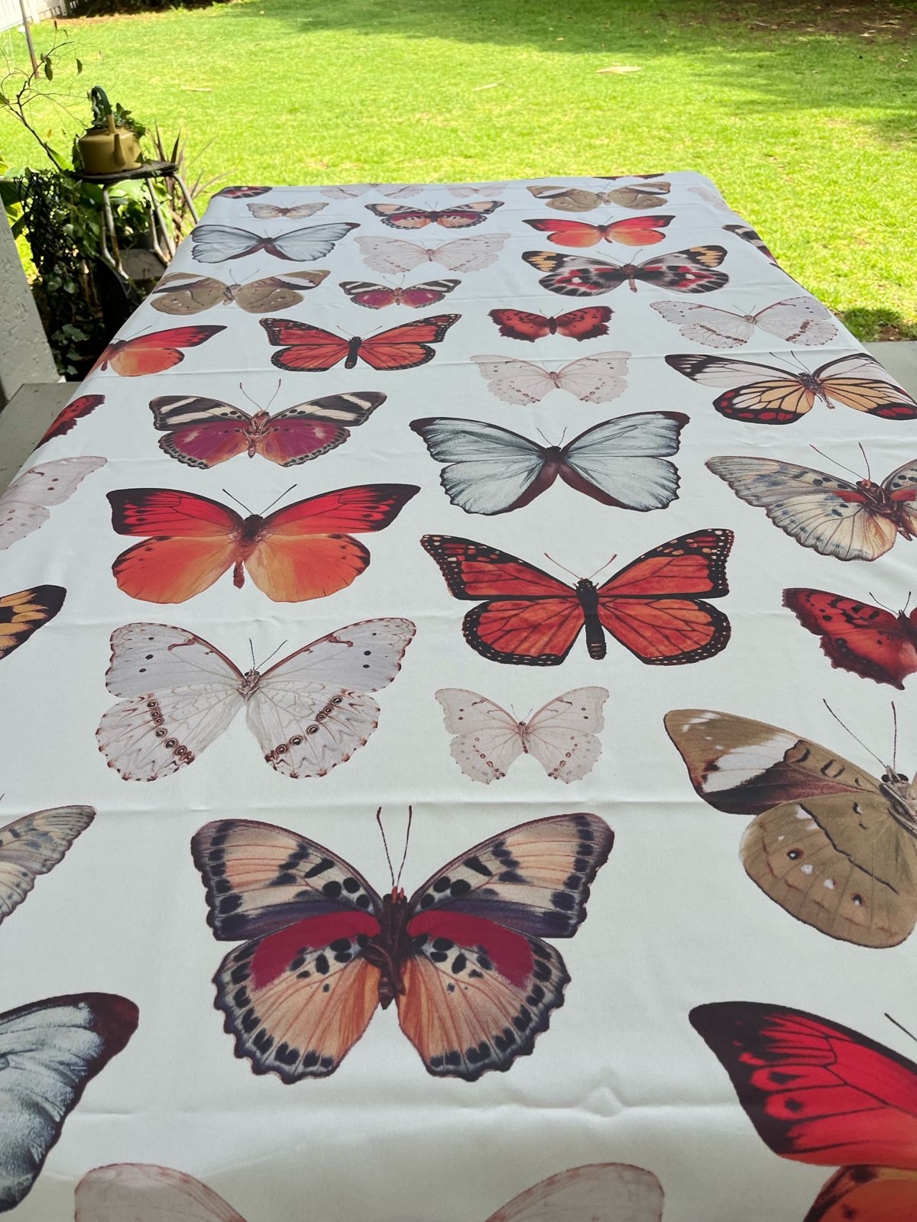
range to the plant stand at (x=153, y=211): 3.096 m
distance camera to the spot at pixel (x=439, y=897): 0.919 m
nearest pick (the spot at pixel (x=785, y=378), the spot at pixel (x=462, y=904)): the spot at pixel (x=462, y=904)
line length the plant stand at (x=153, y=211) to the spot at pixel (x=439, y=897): 2.539 m
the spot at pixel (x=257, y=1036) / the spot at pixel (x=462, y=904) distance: 0.160 m
